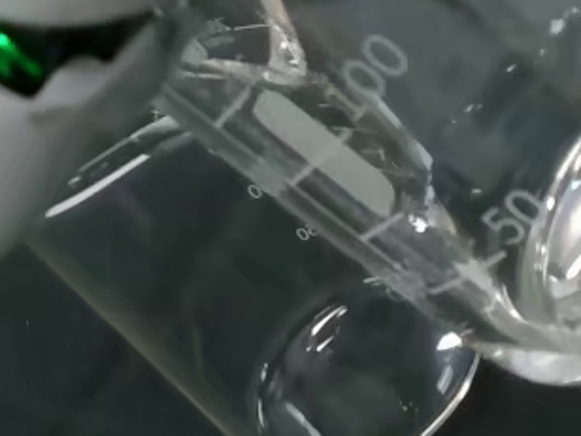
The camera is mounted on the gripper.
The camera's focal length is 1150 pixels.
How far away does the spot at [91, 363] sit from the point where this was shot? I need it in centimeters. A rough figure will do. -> Around 32cm.
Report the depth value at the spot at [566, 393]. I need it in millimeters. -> Roughly 225mm from the viewpoint.
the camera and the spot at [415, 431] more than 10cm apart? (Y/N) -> Y
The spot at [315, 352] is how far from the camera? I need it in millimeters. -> It's roughly 271mm from the lens.
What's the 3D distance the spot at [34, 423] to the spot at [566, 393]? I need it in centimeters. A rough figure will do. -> Around 16cm.
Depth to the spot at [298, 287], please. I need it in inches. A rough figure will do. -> Estimated at 11in.
